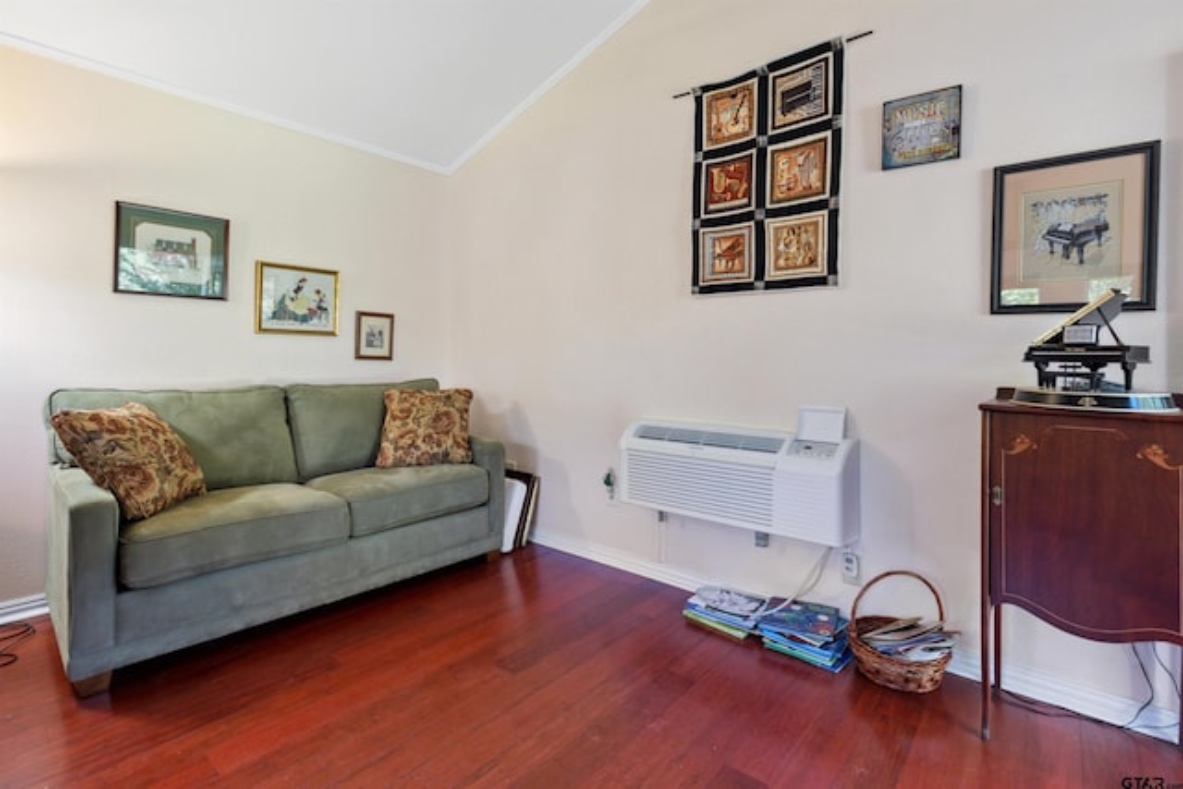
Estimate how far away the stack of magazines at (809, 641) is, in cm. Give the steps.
Edge pixels: (756, 623), (851, 657)
True size ~ 37.7 cm
Apparent size = sqrt((851 - 756)**2 + (657 - 623)**2) = 101 px
Focal length ~ 590 px
Distance from the camera = focal length * true size / apparent size = 590 * 37.7 / 101 = 220.2 cm
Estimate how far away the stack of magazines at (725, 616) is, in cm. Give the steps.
Edge pixels: (686, 599), (756, 626)
True size ~ 30.9 cm
Apparent size = sqrt((756 - 686)**2 + (626 - 599)**2) = 75 px
Distance from the camera = focal length * true size / apparent size = 590 * 30.9 / 75 = 243.1 cm
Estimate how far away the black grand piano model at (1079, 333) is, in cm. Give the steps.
Edge pixels: (1023, 353), (1149, 352)
True size ~ 34.2 cm
Apparent size = sqrt((1149 - 1023)**2 + (353 - 352)**2) = 126 px
Distance from the camera = focal length * true size / apparent size = 590 * 34.2 / 126 = 160.1 cm
